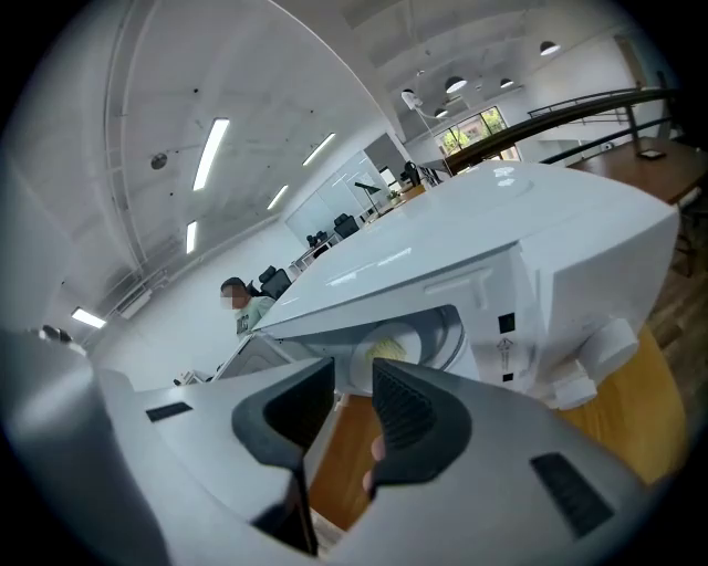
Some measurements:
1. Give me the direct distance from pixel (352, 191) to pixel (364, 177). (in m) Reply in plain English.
0.56m or so.
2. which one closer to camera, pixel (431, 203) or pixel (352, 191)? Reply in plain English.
Pretty sure it's pixel (431, 203).
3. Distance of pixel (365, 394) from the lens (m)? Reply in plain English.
0.29m from the camera.
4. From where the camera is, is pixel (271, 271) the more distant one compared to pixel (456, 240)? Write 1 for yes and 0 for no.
1
